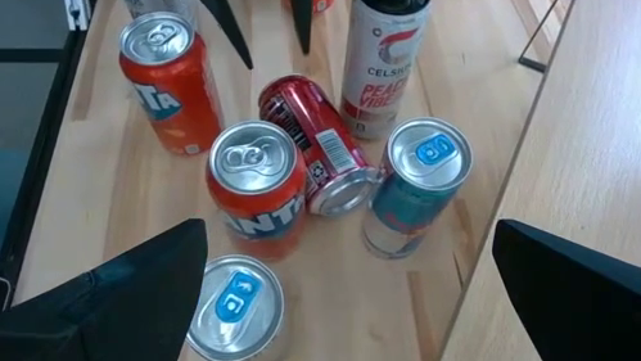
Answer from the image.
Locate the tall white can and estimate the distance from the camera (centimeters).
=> (384, 43), 29.9 cm
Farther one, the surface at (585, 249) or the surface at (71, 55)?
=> the surface at (71, 55)
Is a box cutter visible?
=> no
